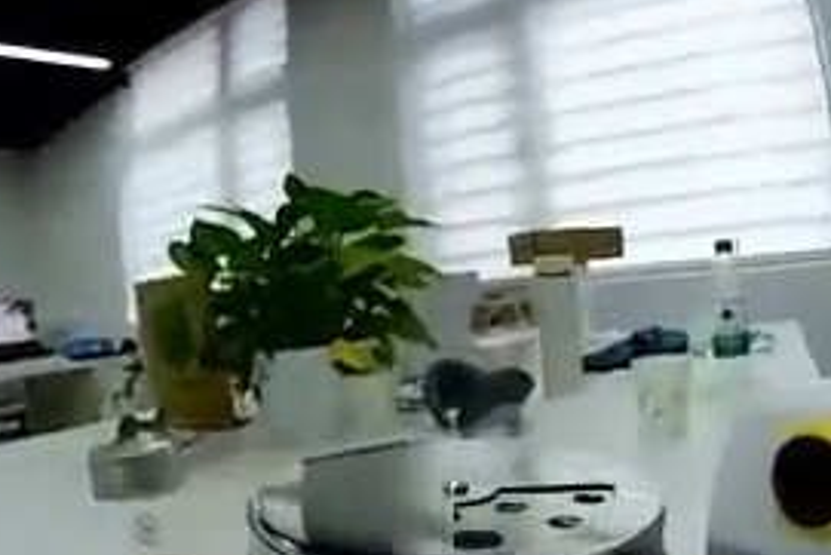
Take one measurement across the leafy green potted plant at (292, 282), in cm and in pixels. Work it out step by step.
Actual size ~ 33.7 cm
Opposite edges: (199, 218), (393, 353)
Apparent size = sqrt((393 - 199)**2 + (353 - 218)**2) = 236 px
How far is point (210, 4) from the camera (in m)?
3.234
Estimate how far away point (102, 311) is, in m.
4.006
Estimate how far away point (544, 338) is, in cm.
102.3
